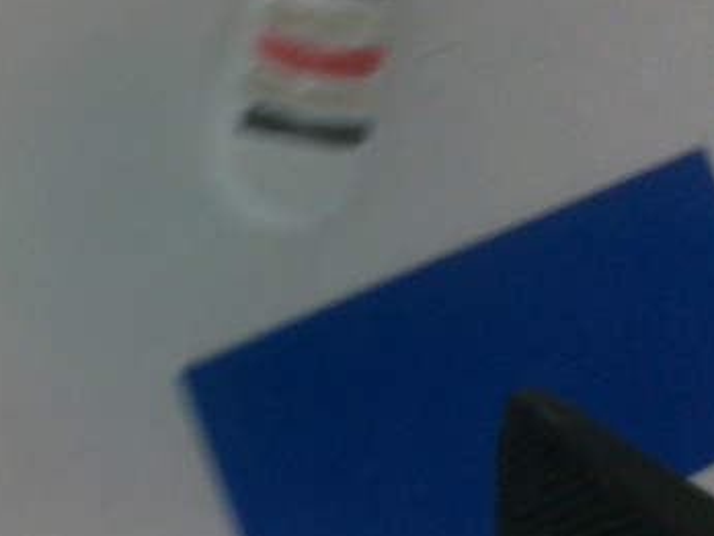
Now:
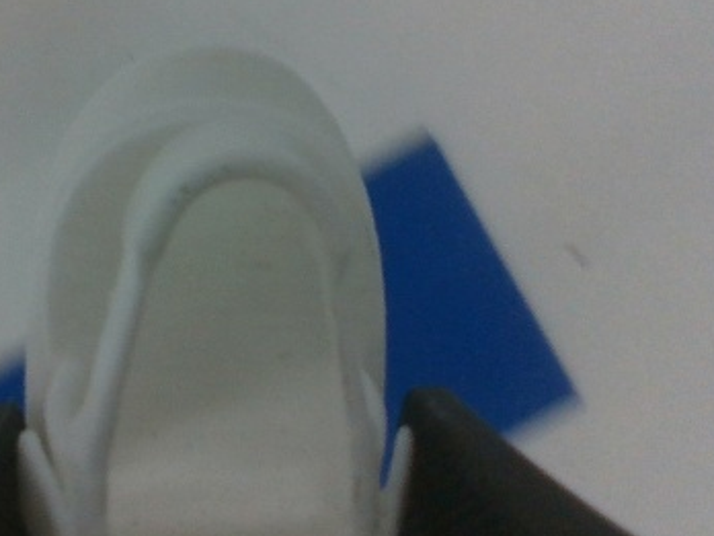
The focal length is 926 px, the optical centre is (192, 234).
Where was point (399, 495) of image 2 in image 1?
on the gripper
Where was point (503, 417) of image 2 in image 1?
out of view
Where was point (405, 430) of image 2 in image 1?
on the gripper
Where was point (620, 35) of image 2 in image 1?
out of view
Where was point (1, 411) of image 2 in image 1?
on the gripper
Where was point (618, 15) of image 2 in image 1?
out of view
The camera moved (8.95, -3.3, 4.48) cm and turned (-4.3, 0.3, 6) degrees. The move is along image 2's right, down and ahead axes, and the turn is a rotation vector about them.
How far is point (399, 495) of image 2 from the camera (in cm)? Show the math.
Match in image 1: it moves with the camera, so can't triangulate
Estimated depth ~ 11.9 cm
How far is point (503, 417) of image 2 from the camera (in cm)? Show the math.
Match in image 1: out of view, so can't triangulate
Estimated depth ~ 26.0 cm
